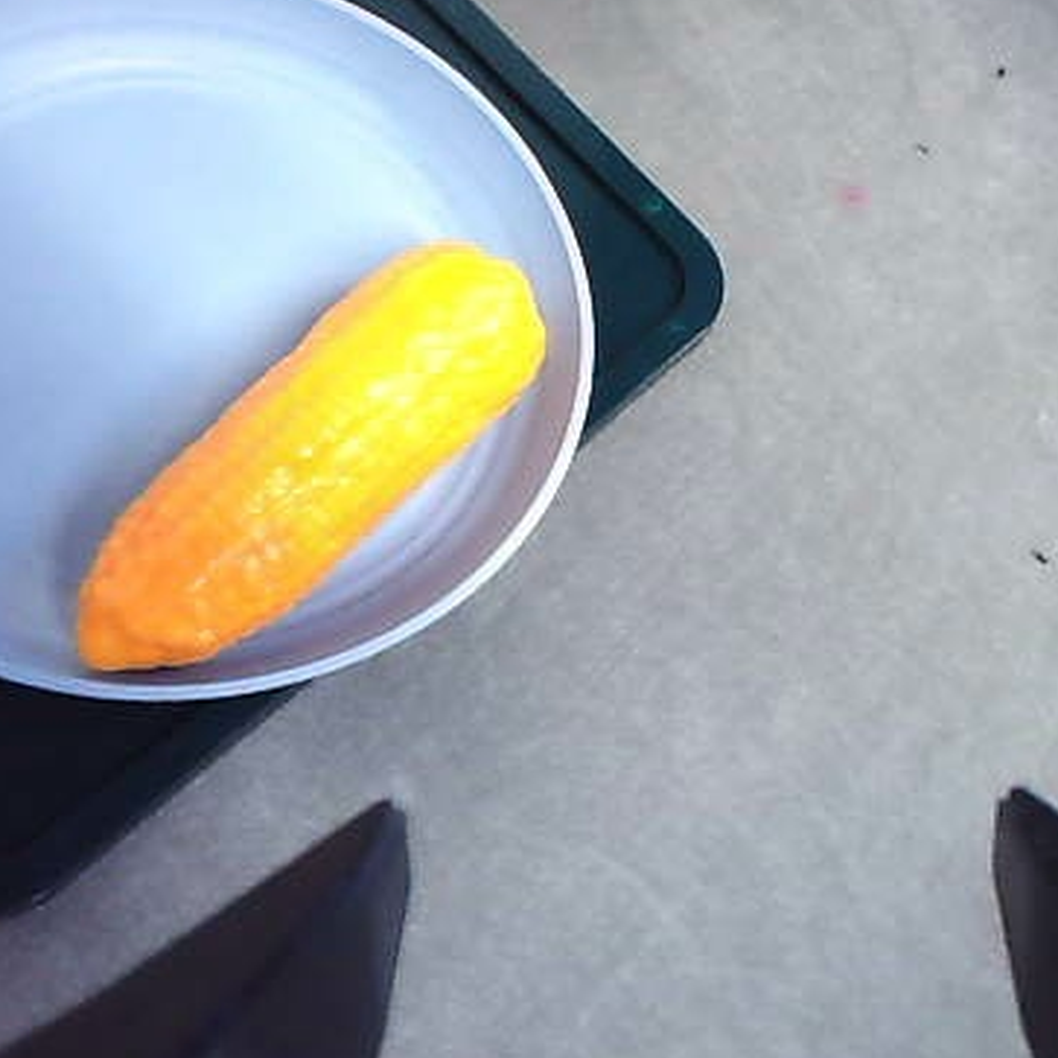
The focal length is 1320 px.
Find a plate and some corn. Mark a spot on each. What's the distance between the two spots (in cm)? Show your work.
Plate: at (18, 196), depth ≈ 33.4 cm
Corn: at (313, 459), depth ≈ 29.2 cm
Gap in the image plane ≈ 10.9 cm
Depth gap = 33.4 − 29.2 = 4.2 cm
Total distance = √(gap in the image plane² + depth gap²) = √(10.9² + 4.2²) = 11.7 cm
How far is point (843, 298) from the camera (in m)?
0.425
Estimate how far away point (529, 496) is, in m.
0.320
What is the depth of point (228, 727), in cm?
31.1
